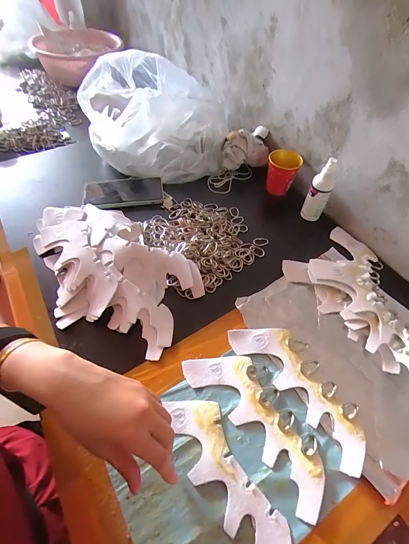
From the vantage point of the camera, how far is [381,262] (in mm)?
533

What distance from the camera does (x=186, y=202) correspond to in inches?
23.72

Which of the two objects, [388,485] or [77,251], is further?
[77,251]

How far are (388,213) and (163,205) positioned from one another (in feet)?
1.36

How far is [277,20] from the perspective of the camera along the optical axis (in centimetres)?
53.1

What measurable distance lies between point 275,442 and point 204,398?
0.10m

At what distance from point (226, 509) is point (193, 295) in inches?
10.65

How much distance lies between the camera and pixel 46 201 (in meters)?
0.60

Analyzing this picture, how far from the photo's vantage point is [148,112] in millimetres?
543

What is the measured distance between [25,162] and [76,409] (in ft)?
2.02

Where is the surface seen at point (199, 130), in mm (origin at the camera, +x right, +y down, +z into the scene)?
(-11, -308, 631)

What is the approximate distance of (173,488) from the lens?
0.33m

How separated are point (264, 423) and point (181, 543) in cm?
14.8

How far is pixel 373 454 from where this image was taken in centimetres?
34.6

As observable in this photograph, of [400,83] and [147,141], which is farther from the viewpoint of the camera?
[147,141]

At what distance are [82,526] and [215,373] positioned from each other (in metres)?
0.21

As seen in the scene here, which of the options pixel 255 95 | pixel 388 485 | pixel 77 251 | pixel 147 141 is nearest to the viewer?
pixel 388 485

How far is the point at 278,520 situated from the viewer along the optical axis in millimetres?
309

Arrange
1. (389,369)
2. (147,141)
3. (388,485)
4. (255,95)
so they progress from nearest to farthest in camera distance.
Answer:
(388,485)
(389,369)
(147,141)
(255,95)

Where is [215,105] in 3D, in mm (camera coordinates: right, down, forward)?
(24, -354, 618)

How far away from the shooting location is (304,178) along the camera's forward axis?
622 millimetres

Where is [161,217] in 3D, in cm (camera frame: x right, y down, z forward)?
(-8.4, -10.7, 56.4)

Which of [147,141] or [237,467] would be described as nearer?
[237,467]
